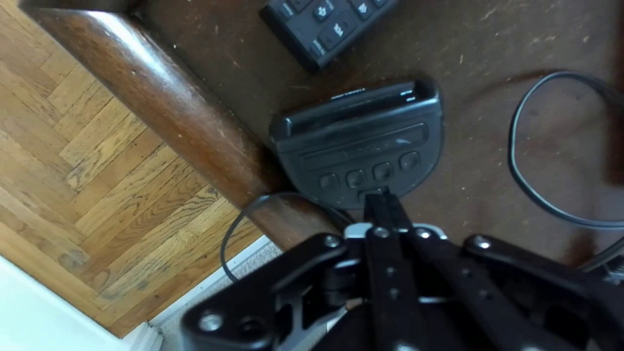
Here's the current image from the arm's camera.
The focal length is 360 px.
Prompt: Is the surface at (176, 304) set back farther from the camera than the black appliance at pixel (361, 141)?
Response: Yes.

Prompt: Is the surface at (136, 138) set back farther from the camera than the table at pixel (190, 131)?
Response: Yes.

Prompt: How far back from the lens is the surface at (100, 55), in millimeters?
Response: 184 mm.

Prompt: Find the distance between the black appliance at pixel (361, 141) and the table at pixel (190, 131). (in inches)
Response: 3.8 in.

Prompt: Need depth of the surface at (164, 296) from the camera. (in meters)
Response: 1.183 m.

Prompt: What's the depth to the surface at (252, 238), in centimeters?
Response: 108.0 cm.

